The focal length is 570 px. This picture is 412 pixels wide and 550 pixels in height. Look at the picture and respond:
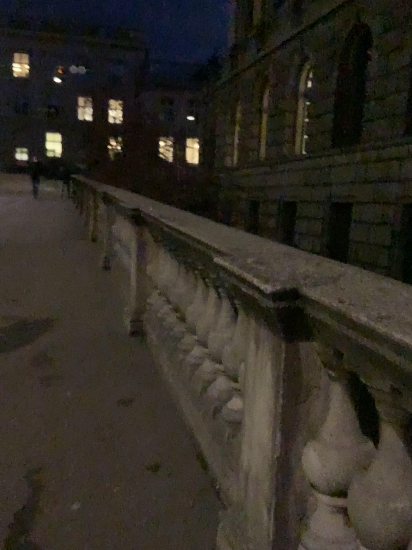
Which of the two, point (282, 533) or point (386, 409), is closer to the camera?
point (386, 409)

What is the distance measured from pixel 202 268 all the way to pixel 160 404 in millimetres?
854

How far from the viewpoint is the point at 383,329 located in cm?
109

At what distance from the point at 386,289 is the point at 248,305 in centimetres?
50

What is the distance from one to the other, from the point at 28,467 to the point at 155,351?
59.1 inches

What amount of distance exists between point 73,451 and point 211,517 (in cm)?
82

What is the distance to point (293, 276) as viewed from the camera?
158cm

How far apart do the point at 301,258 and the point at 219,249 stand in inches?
14.6

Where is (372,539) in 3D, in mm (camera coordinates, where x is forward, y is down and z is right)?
(1376, 645, 408)

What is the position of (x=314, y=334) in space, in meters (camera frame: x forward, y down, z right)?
(1.50, 0.16, 0.29)

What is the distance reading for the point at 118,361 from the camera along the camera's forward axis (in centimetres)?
403

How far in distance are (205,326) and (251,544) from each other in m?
1.28

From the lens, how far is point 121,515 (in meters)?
2.21

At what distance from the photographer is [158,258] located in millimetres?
4140

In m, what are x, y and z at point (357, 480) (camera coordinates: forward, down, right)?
(1.46, 0.53, 0.39)

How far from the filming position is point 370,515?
1.36m

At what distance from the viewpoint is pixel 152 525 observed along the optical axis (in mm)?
2151

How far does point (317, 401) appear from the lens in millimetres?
1605

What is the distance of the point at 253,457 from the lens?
72.2 inches
